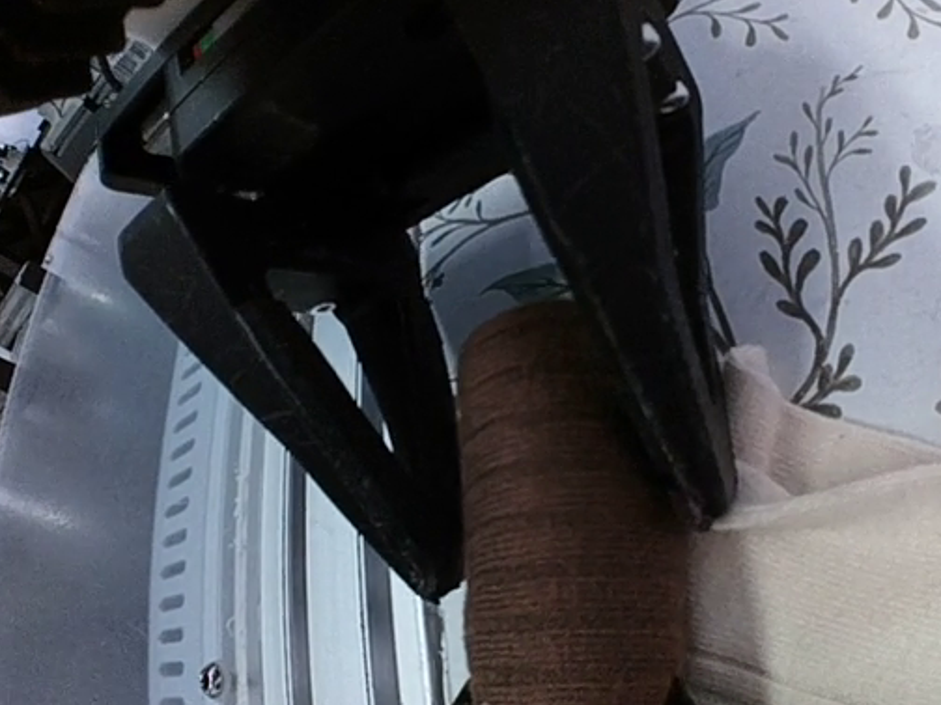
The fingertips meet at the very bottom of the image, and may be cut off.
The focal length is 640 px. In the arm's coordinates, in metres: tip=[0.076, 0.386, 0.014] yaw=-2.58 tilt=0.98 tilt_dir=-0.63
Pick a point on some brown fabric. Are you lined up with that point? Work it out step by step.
Brown fabric: pixel (574, 543)
Spot straight below the gripper: (599, 693)
Gap right in the image ≈ 0.016 m (measured parallel to the ground, though from here the point appears left of the landing spot)
Gap up in the image ≈ 0.021 m
Image right, in the arm's axes = (cos(yaw), sin(yaw)) = (cos(-2.58), sin(-2.58)) = (-0.846, -0.533)
Image up, in the arm's axes = (-sin(yaw), cos(yaw)) = (0.533, -0.846)
Move = gap right × image right + gap up × image up = 0.016 × (-0.846, -0.533) + 0.021 × (0.533, -0.846) = (-0.002, -0.026) m
Target = tip + move = (0.076, 0.386) + (-0.002, -0.026) = (0.074, 0.360) m
Distance to move = √((-0.002)² + (-0.026)²) = 0.026 m
Lined up (within 0.02 m)? 0.026 ≥ 0.02, so no
